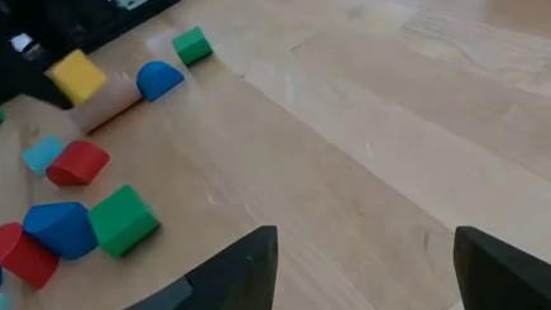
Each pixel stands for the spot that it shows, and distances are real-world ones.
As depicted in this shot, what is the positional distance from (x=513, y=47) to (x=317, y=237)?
170 mm

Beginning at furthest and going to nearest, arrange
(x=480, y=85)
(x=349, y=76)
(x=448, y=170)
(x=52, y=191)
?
1. (x=52, y=191)
2. (x=349, y=76)
3. (x=480, y=85)
4. (x=448, y=170)

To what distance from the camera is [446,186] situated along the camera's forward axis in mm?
187

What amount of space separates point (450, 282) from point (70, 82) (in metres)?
0.306

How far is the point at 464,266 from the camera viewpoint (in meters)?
0.093

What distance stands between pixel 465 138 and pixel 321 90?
0.116m

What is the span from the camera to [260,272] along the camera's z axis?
89 mm

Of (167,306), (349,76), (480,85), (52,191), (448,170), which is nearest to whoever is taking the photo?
(167,306)

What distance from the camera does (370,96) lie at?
0.860 feet

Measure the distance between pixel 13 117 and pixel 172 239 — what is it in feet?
1.210

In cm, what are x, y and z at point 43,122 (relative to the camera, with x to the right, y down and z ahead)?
(-23.7, -3.3, 45.7)

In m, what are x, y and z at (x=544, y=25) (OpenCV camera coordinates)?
(0.169, -0.082, 0.242)

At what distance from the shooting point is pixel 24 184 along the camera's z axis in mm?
370

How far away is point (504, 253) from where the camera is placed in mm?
81

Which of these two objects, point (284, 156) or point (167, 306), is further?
point (284, 156)

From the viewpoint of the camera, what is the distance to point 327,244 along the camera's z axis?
193mm

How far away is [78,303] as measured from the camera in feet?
0.773

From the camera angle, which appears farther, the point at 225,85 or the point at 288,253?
the point at 225,85

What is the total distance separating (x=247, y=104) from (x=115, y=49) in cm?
30.7

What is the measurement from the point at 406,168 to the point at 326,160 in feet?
0.158

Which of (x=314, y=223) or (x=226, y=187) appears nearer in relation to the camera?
(x=314, y=223)

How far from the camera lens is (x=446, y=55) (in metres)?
0.262

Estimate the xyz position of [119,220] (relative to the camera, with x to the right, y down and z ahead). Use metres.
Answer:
(-0.085, 0.037, 0.239)
